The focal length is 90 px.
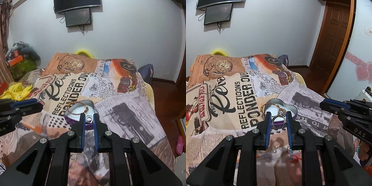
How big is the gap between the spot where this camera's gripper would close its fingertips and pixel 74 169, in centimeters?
13.2

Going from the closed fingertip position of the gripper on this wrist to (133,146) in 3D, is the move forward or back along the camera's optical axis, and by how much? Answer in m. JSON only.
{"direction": "back", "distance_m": 0.069}

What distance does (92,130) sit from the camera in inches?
8.79

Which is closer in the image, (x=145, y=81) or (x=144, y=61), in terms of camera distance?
(x=145, y=81)

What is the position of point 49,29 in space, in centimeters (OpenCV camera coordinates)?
(-73.4, -111.5, 109.7)

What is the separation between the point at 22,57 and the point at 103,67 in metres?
1.412

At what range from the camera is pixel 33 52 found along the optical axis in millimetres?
1247

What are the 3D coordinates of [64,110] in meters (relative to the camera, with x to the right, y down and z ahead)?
(-0.101, 0.062, 0.297)

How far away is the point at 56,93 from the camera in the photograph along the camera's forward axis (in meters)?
0.368

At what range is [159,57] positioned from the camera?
120.2 cm

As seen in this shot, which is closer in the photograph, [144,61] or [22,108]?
[22,108]

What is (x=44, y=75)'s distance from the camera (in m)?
0.583

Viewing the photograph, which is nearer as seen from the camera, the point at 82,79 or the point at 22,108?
the point at 22,108

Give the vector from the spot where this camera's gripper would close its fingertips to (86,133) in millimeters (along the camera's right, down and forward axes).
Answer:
(-8, 68, 87)

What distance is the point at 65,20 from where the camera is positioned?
1.007 m

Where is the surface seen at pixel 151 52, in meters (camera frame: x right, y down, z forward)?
(1.042, -0.702, 1.187)

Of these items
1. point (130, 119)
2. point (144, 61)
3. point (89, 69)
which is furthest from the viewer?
point (144, 61)

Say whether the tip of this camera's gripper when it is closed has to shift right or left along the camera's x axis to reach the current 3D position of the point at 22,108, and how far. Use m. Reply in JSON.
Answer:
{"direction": "left", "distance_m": 0.104}

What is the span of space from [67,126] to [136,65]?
1.556 m

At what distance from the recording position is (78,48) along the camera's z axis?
132.8cm

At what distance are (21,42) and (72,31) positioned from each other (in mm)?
1033

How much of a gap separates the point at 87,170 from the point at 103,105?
0.211 m

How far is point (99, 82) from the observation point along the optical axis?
0.414 metres

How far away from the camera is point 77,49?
133.9 cm

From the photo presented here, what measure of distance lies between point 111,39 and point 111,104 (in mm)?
1261

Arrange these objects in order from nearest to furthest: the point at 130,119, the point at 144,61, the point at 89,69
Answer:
the point at 130,119, the point at 89,69, the point at 144,61

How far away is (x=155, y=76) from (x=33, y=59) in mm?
2482
